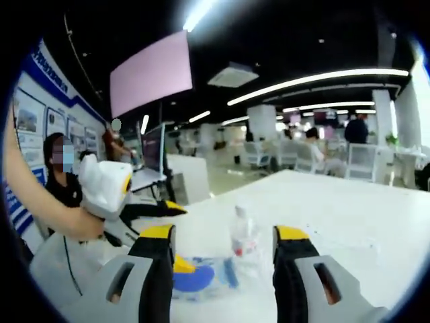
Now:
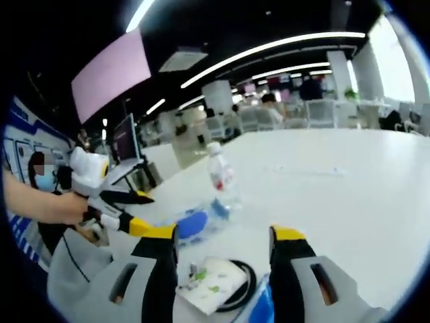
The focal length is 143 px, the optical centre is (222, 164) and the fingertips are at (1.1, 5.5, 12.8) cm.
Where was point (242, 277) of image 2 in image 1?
out of view
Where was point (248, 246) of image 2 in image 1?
out of view
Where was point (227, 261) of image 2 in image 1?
out of view
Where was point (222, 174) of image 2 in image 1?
[243, 243]
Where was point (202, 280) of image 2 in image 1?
out of view
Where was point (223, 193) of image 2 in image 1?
[240, 259]
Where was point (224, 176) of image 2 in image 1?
[245, 245]
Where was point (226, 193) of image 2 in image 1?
[243, 259]
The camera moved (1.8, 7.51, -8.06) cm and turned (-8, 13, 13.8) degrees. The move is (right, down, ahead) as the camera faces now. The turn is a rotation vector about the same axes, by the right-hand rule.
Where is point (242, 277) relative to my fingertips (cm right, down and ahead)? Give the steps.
In image 1: out of view, so can't triangulate
Estimated depth: about 15.2 cm
Right of the camera: about 2.8 cm
Down from the camera: about 15.9 cm
Offset = (right, down, depth) - fingertips = (2.8, 15.9, 15.2) - (1.1, 5.5, 12.8) = (1.7, 10.4, 2.4) cm
Between the fingers? no
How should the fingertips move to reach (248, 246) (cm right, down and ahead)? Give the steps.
In image 1: out of view, so can't triangulate
Estimated depth: about 24.4 cm
Right of the camera: about 5.3 cm
Down from the camera: about 16.2 cm
Offset = (right, down, depth) - fingertips = (5.3, 16.2, 24.4) - (1.1, 5.5, 12.8) = (4.2, 10.7, 11.6) cm
Between the fingers? no
